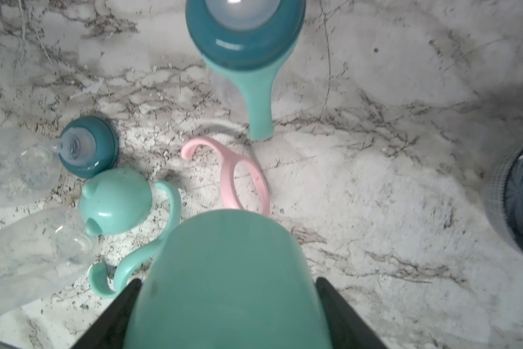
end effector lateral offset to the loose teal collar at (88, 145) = Left: 6.1 inches.
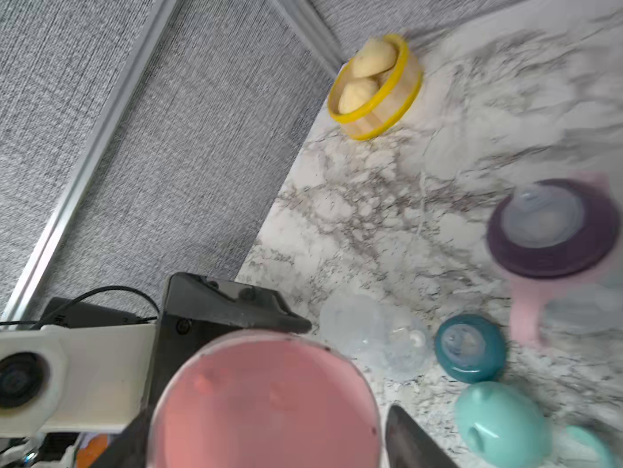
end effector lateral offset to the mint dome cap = Right: 7.6 inches.
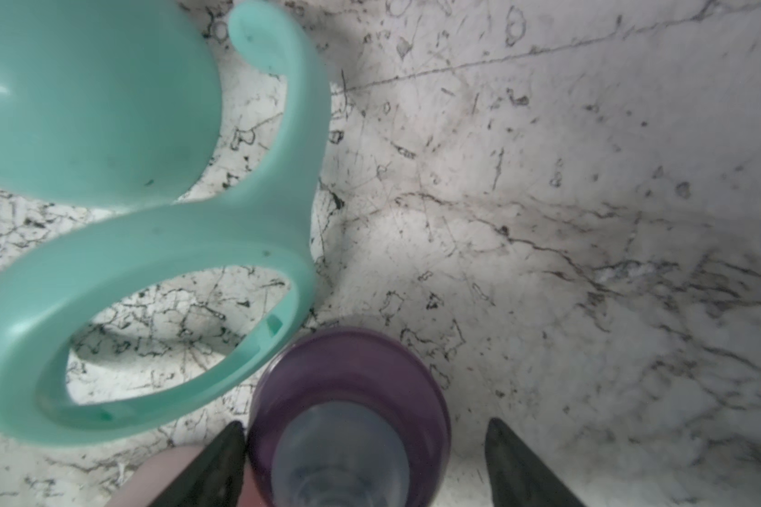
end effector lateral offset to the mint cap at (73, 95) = Left: 2.5 inches.
